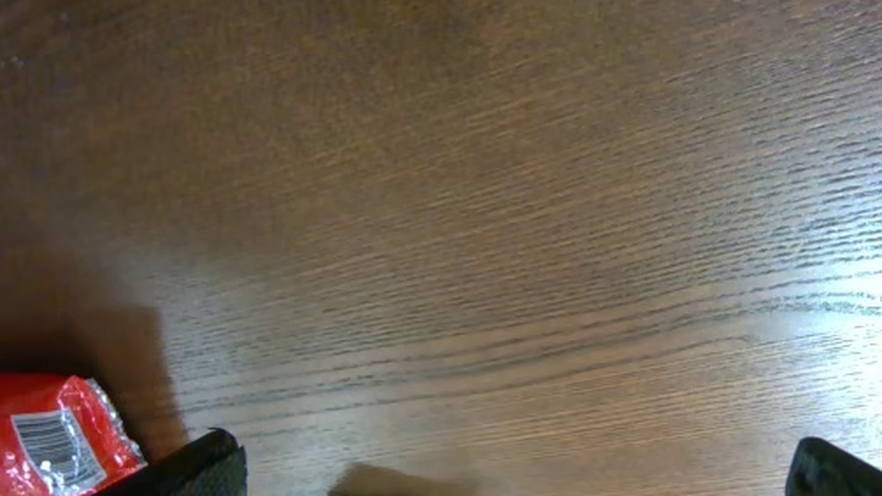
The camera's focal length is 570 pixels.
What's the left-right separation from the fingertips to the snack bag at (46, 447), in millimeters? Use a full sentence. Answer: The arm's lateral step to align the jaws with the snack bag at (46, 447) is 208 millimeters left.
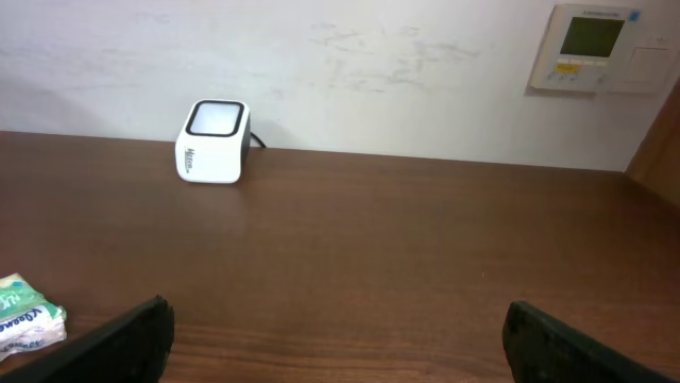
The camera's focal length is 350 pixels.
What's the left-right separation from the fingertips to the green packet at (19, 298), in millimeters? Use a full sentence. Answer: The arm's lateral step to align the jaws with the green packet at (19, 298) is 240 millimeters left.
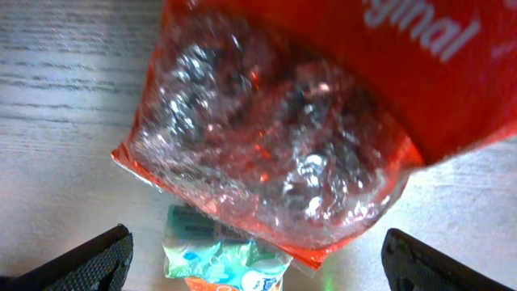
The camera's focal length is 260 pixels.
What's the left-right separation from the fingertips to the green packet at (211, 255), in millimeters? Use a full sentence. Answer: The arm's lateral step to align the jaws with the green packet at (211, 255) is 24 millimeters left.
